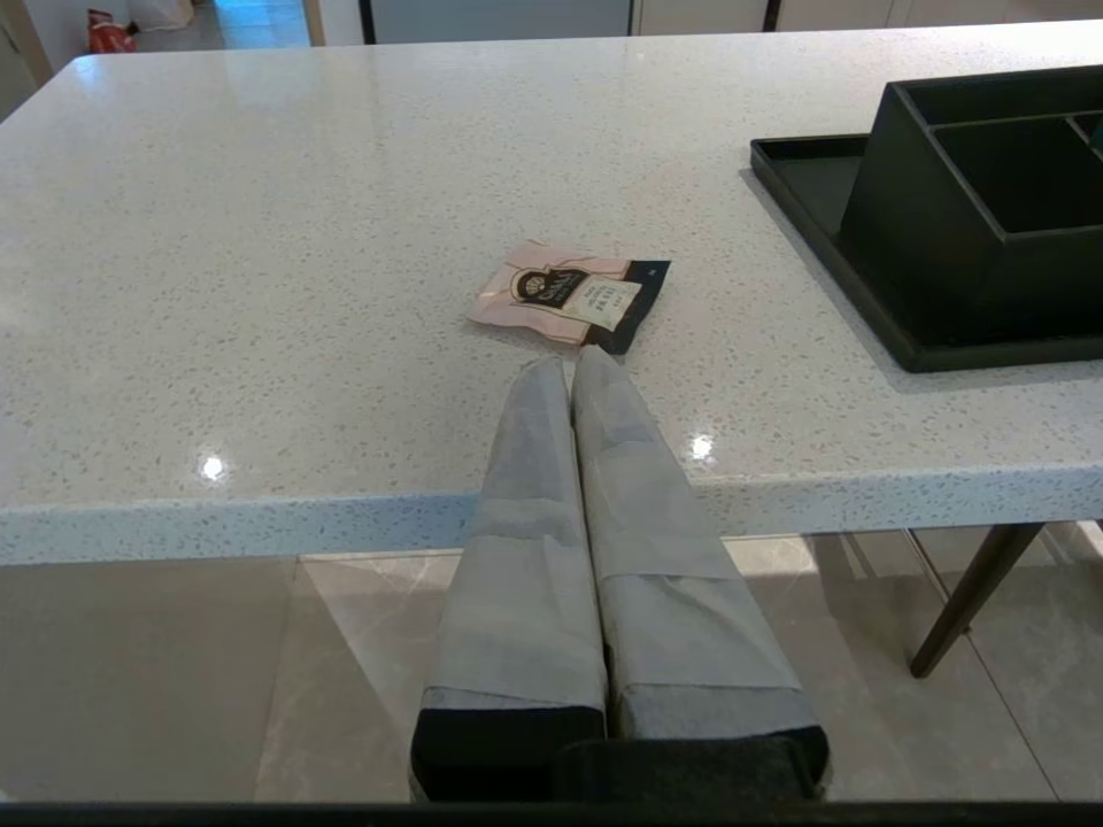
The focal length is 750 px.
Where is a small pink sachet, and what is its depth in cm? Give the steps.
Pixel: (568, 294)
Opposite edges: (496, 273), (649, 309)
Size in the image = sqrt((649 - 496)^2 + (309 - 273)^2) = 157 px
Actual size: about 8.8 cm
Distance = focal length * actual size / size in the image = 750 * 8.8 / 157 = 42.0 cm
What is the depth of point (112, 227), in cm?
47.6
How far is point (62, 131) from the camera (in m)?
0.585
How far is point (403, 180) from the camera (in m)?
0.519
